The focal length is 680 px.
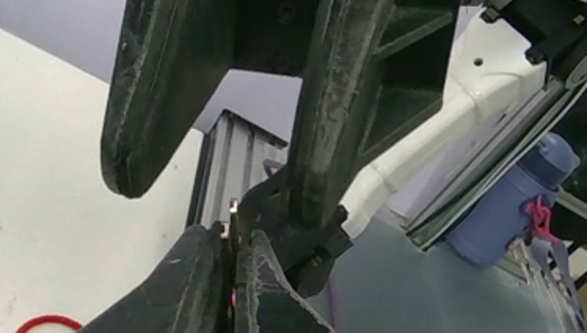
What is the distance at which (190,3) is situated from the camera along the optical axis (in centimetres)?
13.6

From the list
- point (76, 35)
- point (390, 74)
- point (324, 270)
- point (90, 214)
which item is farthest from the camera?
point (76, 35)

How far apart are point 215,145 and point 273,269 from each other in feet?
2.222

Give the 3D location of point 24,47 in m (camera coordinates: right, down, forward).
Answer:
(-0.290, -0.128, 0.714)

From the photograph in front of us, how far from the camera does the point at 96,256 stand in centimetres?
55.9

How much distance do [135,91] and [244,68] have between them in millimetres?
75

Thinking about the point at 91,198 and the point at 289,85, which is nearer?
the point at 91,198

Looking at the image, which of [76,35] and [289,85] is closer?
[76,35]

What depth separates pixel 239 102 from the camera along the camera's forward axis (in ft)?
2.770

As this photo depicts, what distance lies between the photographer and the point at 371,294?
2.458 ft

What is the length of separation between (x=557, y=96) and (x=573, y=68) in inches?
10.86

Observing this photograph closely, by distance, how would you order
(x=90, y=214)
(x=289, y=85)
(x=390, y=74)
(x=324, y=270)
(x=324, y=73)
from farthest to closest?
1. (x=289, y=85)
2. (x=90, y=214)
3. (x=324, y=270)
4. (x=390, y=74)
5. (x=324, y=73)

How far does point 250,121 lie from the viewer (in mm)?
859

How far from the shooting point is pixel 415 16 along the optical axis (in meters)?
0.166

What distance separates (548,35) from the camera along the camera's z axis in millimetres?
504

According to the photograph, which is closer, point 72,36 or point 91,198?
point 91,198

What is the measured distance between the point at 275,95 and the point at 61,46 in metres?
0.261

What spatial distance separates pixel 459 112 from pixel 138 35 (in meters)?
0.415

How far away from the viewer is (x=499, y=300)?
2.960ft

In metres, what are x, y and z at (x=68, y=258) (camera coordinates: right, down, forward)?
(-0.182, 0.074, 0.539)

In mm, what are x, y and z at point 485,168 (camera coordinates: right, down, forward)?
(232, 3, 838)

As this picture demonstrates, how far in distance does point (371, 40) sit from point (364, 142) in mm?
33

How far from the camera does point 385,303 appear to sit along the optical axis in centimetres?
75.2
